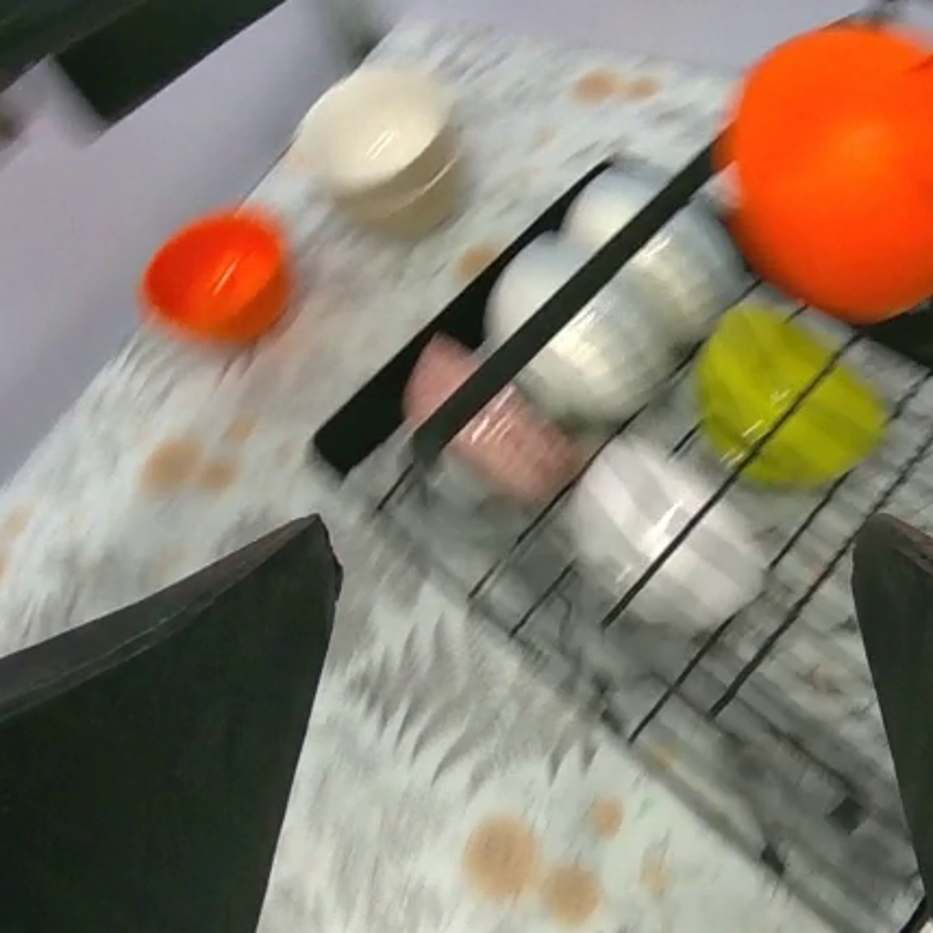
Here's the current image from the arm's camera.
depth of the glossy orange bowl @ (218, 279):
69.0 centimeters.
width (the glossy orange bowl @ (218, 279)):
11.0 centimeters.
